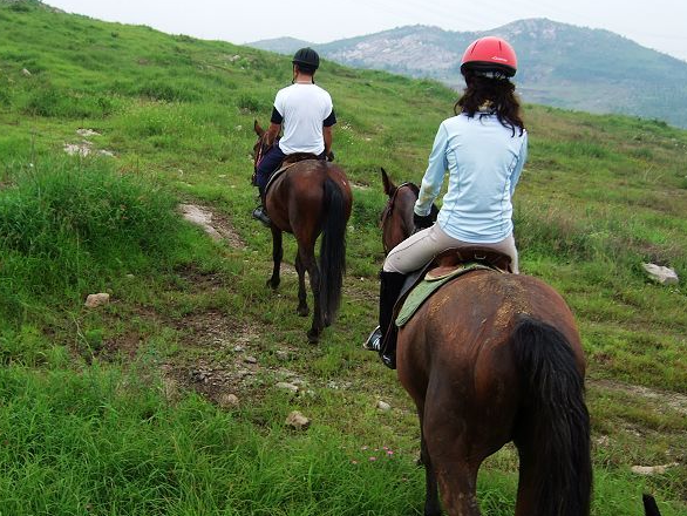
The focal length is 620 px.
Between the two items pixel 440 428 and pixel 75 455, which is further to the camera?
pixel 75 455

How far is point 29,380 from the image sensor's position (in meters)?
3.83

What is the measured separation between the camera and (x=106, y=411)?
3.65 metres

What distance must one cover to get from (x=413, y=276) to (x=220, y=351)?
235cm

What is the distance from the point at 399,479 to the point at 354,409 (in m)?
1.10

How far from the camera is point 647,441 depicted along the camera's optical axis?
478 cm

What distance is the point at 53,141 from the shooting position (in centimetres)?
1034

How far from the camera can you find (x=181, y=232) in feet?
24.1

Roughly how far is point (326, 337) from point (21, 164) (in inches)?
169

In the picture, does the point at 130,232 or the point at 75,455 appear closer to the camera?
the point at 75,455

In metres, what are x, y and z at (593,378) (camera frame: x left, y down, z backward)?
(-2.33, 1.12, -5.86)

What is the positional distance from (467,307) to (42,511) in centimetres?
217

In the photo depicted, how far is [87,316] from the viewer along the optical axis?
18.0 feet

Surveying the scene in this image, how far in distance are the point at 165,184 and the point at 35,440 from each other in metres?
5.47

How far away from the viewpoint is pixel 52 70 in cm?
1594

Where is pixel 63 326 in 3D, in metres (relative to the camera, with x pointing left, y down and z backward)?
(2.39, 0.59, -5.22)

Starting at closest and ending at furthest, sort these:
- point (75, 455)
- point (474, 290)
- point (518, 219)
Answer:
point (474, 290) < point (75, 455) < point (518, 219)

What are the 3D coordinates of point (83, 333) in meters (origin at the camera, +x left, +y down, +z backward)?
(2.19, 0.64, -5.14)

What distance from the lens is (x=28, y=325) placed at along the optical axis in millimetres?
4998

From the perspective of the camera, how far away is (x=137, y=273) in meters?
6.48

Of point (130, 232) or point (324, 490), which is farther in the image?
point (130, 232)

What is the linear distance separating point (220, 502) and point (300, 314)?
3.32 metres

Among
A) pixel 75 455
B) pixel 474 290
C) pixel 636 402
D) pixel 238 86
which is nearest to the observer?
pixel 474 290
